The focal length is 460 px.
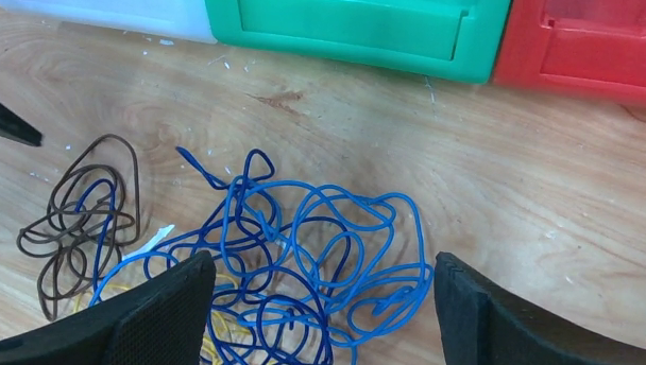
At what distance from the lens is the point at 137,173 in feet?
0.793

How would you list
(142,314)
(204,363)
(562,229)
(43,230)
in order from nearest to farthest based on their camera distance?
(142,314)
(562,229)
(204,363)
(43,230)

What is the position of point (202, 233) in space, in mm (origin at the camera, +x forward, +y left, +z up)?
(224, 58, -25)

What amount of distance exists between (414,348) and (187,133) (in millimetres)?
154

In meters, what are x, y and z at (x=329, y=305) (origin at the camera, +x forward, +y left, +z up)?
(0.205, -0.003, -0.056)

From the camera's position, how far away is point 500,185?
20.0 cm

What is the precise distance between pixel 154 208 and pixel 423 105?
144 millimetres

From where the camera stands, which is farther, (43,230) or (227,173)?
(43,230)

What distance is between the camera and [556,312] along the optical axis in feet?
0.614

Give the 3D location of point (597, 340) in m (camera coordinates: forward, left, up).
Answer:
(0.076, -0.048, -0.028)

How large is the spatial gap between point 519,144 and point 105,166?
207 millimetres

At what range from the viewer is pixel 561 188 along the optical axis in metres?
0.194

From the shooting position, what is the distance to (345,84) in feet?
0.732

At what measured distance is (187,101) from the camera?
24.2 centimetres

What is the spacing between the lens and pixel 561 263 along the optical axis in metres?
0.189

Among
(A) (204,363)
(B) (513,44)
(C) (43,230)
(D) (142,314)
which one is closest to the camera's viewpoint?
(D) (142,314)

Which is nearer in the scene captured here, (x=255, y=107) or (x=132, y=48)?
(x=255, y=107)

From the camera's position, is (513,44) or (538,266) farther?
(538,266)

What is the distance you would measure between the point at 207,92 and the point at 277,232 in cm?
8.4

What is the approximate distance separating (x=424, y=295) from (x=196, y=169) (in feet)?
0.421

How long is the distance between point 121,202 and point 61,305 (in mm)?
64

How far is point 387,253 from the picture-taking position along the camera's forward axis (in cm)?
20.7

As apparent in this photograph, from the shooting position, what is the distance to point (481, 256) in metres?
0.197
